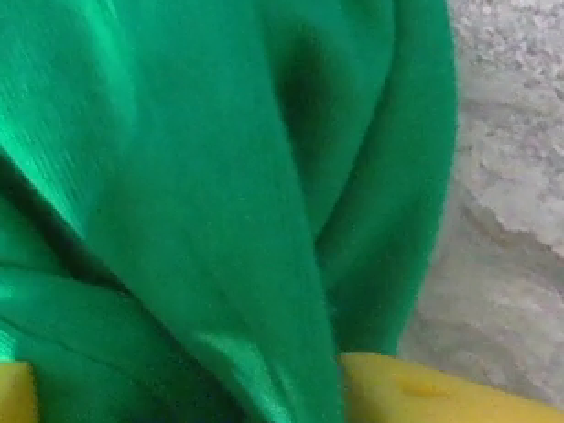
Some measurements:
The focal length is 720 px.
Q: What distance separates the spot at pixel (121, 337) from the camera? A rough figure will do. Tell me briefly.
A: The z-distance from the camera to the spot at pixel (121, 337) is 95 millimeters.
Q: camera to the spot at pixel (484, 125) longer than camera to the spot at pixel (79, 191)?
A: yes
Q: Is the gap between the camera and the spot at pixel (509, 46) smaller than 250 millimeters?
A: yes
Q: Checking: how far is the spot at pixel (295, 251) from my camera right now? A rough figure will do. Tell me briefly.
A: The camera sees the spot at pixel (295, 251) at a depth of 84 millimeters.
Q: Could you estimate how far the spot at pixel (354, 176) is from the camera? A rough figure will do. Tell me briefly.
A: From where the picture was taken, the spot at pixel (354, 176) is about 103 millimeters away.
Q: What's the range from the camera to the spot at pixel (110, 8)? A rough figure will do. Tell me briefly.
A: Seen from the camera, the spot at pixel (110, 8) lies at a depth of 79 millimeters.
